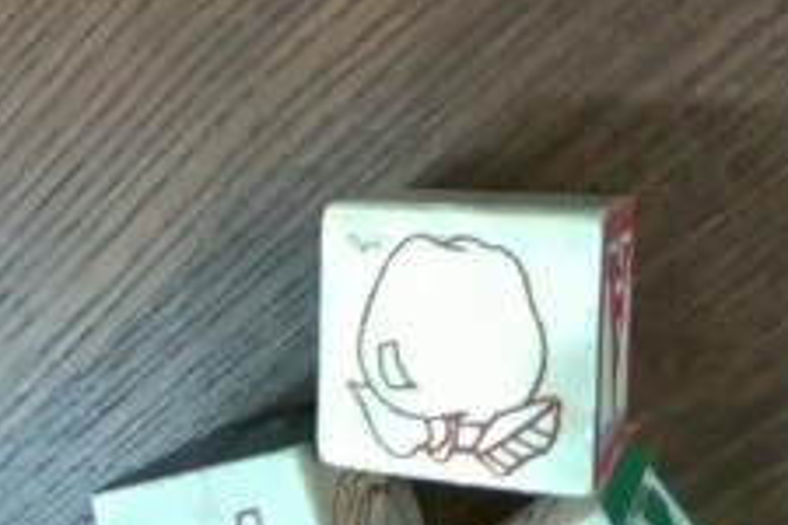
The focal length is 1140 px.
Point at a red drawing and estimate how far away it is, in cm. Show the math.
Location: (450, 400)
Edges: (447, 460), (479, 238)
Span in pixels = √((479 − 447)² + (460 − 238)²) = 224 px
Actual span ≈ 2.4 cm
Depth = focal length × actual span / span in pixels = 1140 × 2.4 / 224 = 12.2 cm
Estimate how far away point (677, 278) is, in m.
0.139
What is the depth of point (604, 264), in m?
0.114
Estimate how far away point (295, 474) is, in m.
0.125
